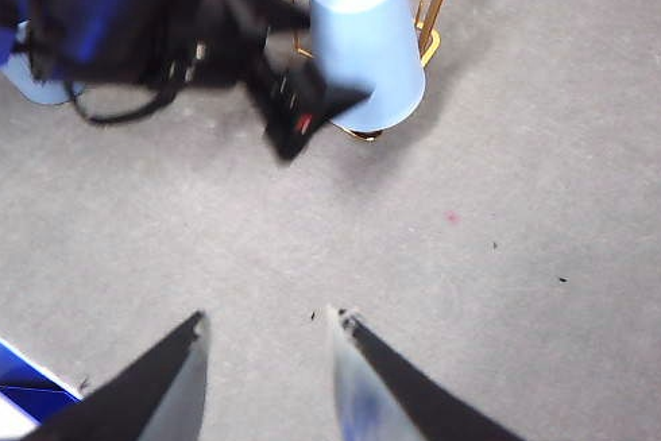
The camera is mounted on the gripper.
### How much should the hand move in the plane at right angles to the fingers to point right at the cup? (Unit: centimetres)
Right by 5.4 cm, up by 4.0 cm.

